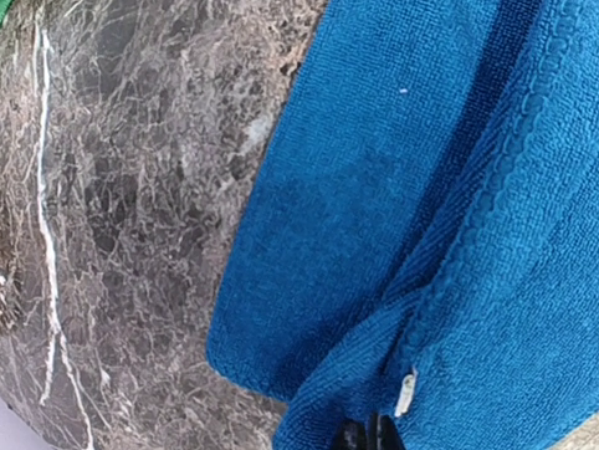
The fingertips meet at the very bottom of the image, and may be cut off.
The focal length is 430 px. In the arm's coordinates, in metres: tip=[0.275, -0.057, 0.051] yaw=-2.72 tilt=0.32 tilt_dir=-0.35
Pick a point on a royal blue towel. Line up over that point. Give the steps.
Royal blue towel: at (515, 151)
Where the gripper would land: (382, 392)
Gap right in the image ≈ 0.032 m
Gap up in the image ≈ 0.064 m
Image right, in the arm's axes = (cos(yaw), sin(yaw)) = (cos(-2.72), sin(-2.72)) = (-0.912, -0.409)
Image up, in the arm's axes = (-sin(yaw), cos(yaw)) = (0.409, -0.912)
Move = gap right * image right + gap up * image up = 0.032 * (-0.912, -0.409) + 0.064 * (0.409, -0.912) = (-0.003, -0.071) m
New position = tip + move = (0.275, -0.057) + (-0.003, -0.071) = (0.272, -0.128) m
Distance to move = sqrt((-0.003)^2 + (-0.071)^2) = 0.071 m
Lined up already (within 0.02 m)? 0.071 >= 0.02, so no
